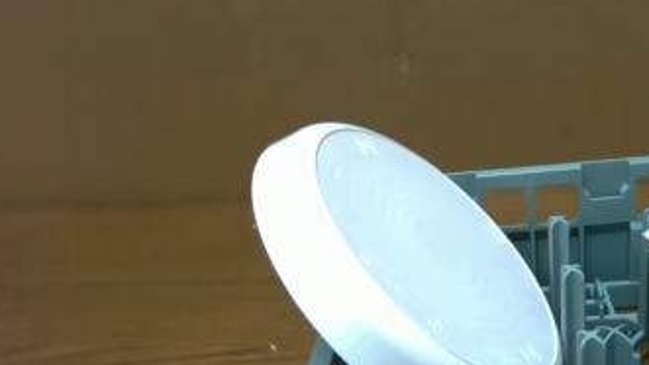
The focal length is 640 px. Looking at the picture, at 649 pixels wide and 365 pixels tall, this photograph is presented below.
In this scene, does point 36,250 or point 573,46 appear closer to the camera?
point 573,46

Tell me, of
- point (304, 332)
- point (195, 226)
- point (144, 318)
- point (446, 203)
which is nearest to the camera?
point (446, 203)

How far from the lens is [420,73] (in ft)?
1.94

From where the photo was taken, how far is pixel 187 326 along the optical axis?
49.2 centimetres

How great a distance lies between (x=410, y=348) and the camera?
0.743ft

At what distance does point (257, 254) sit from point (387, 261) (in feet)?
1.12

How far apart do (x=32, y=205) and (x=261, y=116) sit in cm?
32.7

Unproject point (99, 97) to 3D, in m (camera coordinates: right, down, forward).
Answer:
(-0.232, -0.088, 0.713)

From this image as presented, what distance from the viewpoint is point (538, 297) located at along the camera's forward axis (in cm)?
32.3

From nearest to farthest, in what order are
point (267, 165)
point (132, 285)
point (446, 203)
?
point (267, 165)
point (446, 203)
point (132, 285)

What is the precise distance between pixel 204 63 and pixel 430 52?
0.23 meters

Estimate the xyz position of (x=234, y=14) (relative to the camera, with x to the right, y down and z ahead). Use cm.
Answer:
(-8.2, -15.7, 62.7)

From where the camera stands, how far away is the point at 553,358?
285mm

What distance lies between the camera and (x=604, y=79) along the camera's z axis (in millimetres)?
539

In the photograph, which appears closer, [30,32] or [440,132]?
[440,132]

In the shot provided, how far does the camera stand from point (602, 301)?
38.5 centimetres

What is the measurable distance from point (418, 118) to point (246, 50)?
0.18 m

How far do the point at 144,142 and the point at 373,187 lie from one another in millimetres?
475

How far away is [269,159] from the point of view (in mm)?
283

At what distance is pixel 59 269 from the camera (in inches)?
24.86

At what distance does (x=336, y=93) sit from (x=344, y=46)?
46mm

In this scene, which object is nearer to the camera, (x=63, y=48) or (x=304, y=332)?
(x=304, y=332)

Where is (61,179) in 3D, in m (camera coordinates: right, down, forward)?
(-0.294, -0.002, 0.775)
